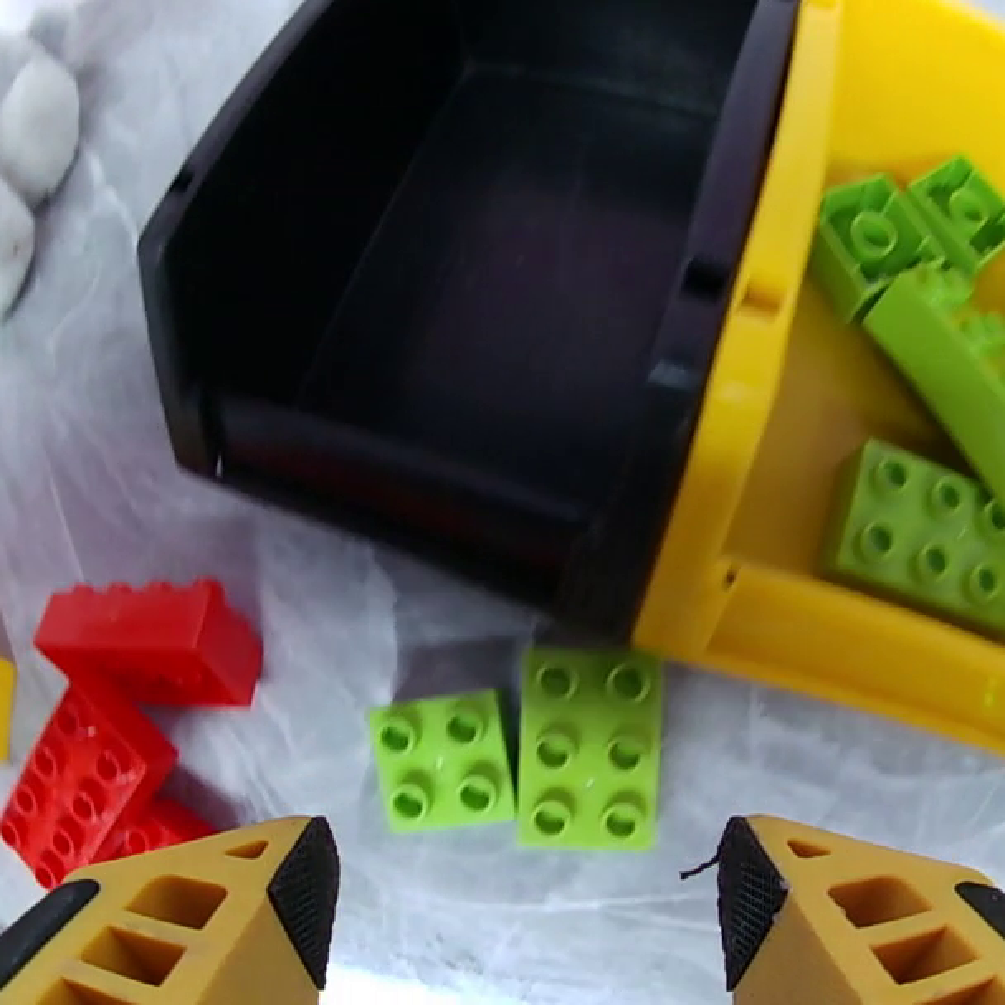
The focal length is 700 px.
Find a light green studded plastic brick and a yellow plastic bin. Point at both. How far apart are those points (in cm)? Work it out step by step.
Light green studded plastic brick: pixel (592, 706), depth ~ 15.1 cm
Yellow plastic bin: pixel (900, 85), depth ~ 15.2 cm
Offset in the image plane ~ 19.5 cm
Depth offset = 15.2 - 15.1 = 0.1 cm
Straight-line distance = sqrt(offset in the image plane**2 + depth offset**2) = sqrt(19.5**2 + 0.1**2) = 19.5 cm
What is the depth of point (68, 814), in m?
0.14
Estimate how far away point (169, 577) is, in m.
0.19
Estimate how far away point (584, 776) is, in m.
0.15
